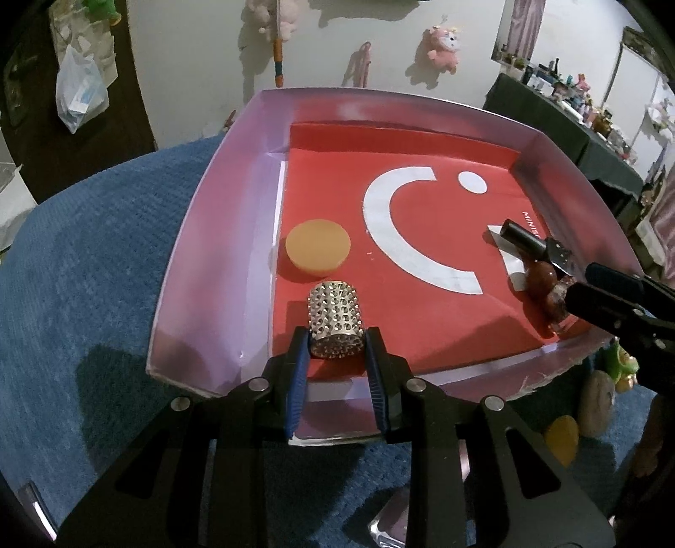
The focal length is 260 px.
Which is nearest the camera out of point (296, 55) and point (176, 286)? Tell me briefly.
Point (176, 286), I think.
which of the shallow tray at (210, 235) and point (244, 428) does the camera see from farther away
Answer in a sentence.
It's the shallow tray at (210, 235).
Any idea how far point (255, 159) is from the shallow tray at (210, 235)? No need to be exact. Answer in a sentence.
They're about 11 cm apart.
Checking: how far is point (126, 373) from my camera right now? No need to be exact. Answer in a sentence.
I'd say 11 cm.
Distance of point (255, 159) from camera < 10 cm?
No.
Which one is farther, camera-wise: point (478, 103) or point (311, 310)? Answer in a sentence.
I'd go with point (478, 103).
